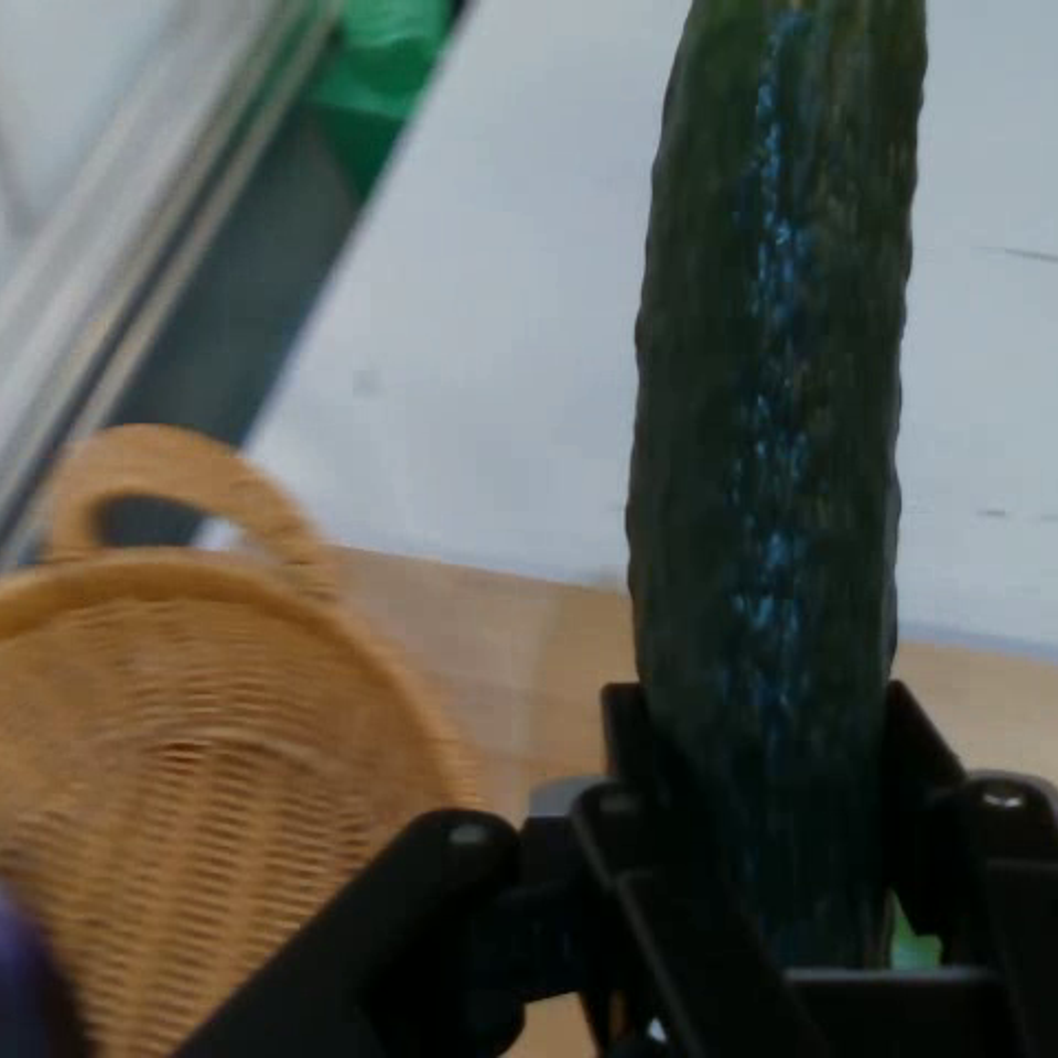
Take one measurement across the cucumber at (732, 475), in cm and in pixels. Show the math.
Physical span ≈ 3.1 cm
Opposite edges: (631, 471), (895, 484)
Span in pixels = sqrt((895 - 631)^2 + (484 - 471)^2) = 264 px
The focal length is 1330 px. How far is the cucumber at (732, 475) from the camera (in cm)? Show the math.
Distance from the camera = focal length * physical span / span in pixels = 1330 * 3.1 / 264 = 15.6 cm
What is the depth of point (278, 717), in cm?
49.5
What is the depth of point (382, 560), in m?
0.54
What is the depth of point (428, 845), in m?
0.13
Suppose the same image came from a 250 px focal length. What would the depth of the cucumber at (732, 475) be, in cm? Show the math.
Distance from the camera = focal length * physical span / span in pixels = 250 * 3.1 / 264 = 2.9 cm
